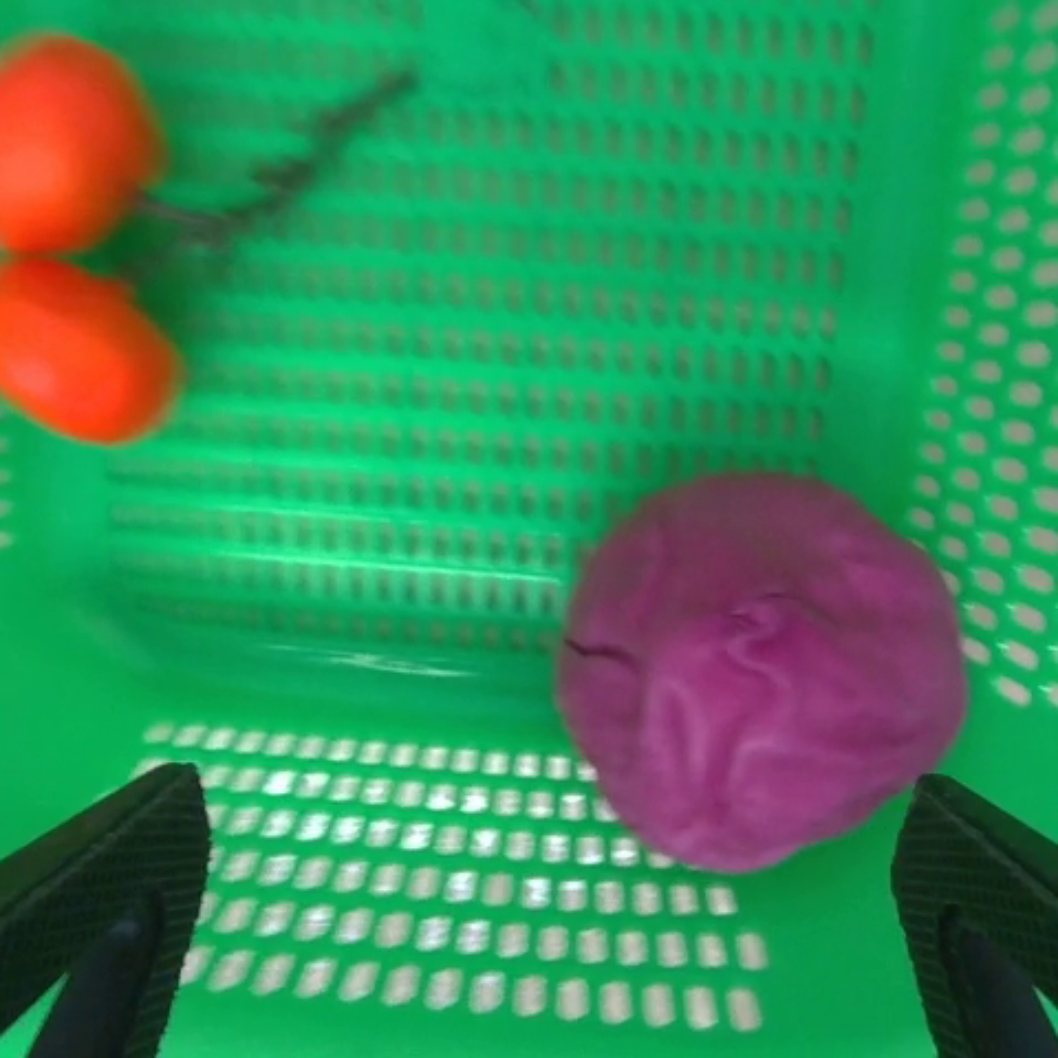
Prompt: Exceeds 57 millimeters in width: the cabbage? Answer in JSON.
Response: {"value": true}

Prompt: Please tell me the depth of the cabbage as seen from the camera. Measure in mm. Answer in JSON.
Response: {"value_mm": 143}

